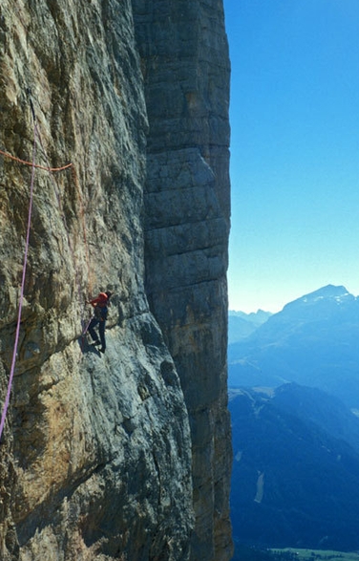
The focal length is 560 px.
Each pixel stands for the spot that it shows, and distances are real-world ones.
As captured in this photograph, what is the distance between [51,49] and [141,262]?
869cm

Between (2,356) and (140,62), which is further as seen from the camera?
(140,62)

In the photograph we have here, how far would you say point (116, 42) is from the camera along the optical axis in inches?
666

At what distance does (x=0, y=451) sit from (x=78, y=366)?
12.0 ft

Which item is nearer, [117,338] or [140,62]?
[117,338]

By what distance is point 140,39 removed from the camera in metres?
23.9

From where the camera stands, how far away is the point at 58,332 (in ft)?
33.3

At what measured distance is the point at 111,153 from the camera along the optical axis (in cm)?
1533

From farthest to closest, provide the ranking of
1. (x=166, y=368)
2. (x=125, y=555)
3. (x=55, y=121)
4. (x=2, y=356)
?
(x=166, y=368), (x=125, y=555), (x=55, y=121), (x=2, y=356)

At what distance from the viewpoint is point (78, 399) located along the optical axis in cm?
1100

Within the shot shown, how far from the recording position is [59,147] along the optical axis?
11.1 m

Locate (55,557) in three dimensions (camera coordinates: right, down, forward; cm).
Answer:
(-216, 484, 982)

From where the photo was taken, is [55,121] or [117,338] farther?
[117,338]

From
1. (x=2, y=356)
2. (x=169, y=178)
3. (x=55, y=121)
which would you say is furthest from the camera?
(x=169, y=178)

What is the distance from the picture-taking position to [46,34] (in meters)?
10.6

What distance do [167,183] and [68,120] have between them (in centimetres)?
1210

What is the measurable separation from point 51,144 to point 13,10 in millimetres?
2422

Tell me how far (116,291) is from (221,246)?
11656 mm

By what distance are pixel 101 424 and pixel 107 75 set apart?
941cm

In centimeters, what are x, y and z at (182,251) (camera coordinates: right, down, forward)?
(14, -123, 2394)

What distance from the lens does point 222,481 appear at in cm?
2817

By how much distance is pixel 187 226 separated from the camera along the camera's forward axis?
24.0m

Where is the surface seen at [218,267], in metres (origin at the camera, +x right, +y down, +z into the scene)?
(1.79, -0.62, 25.81)
